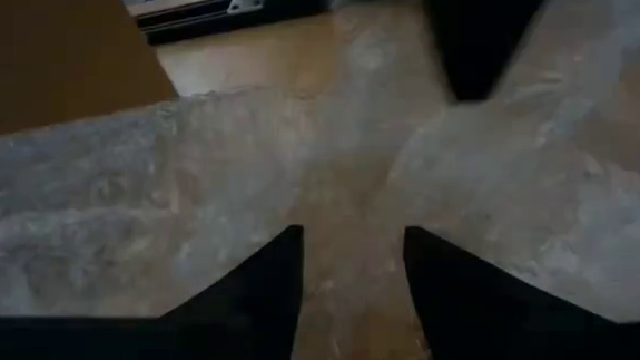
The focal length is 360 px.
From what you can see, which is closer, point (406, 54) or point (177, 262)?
point (177, 262)

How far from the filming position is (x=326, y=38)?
41.1 cm

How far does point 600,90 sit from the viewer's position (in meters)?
0.267

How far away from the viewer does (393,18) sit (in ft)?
1.332

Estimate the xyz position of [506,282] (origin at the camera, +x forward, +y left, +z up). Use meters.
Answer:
(0.069, -0.036, -0.020)

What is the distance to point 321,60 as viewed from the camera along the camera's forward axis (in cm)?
38.3

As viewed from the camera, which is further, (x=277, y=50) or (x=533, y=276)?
(x=277, y=50)

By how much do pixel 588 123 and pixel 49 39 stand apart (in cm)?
35.6

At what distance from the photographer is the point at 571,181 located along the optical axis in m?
0.220

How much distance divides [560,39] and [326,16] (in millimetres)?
255

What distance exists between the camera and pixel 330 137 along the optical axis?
28.8 cm

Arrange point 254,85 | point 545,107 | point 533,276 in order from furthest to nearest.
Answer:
point 254,85
point 545,107
point 533,276

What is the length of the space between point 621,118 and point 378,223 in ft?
0.606

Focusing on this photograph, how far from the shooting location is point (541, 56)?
308 millimetres

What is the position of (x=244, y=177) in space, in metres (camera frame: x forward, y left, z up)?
(0.272, 0.057, 0.002)

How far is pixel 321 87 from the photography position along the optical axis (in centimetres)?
34.8

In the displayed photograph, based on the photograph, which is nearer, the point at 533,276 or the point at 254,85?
the point at 533,276

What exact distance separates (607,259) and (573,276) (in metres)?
0.021

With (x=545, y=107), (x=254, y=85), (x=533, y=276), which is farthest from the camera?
(x=254, y=85)

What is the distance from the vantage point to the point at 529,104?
271mm

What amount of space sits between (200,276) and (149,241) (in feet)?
0.150

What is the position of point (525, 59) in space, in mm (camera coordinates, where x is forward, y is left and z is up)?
(309, -178, 104)

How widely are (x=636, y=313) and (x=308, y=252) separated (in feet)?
0.550
